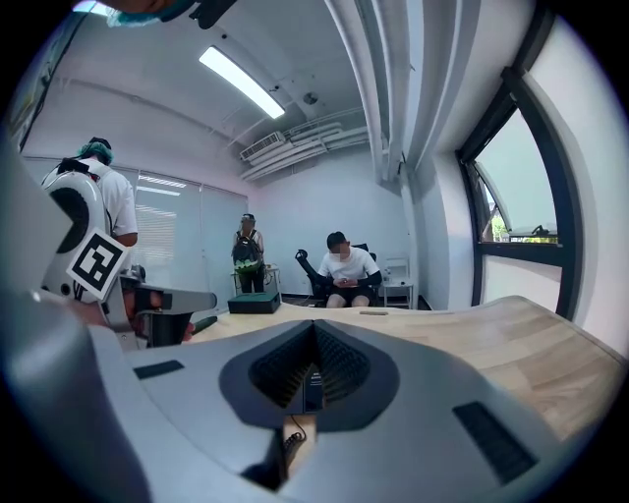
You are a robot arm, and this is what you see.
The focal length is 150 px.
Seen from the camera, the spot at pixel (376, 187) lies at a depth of 224 cm.
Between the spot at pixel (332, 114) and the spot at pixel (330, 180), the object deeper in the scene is the spot at pixel (330, 180).
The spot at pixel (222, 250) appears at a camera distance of 261 cm.
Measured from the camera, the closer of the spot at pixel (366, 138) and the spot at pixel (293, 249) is the spot at pixel (366, 138).
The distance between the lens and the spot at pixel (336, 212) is 254 cm.
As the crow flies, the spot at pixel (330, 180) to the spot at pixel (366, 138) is 94 cm.
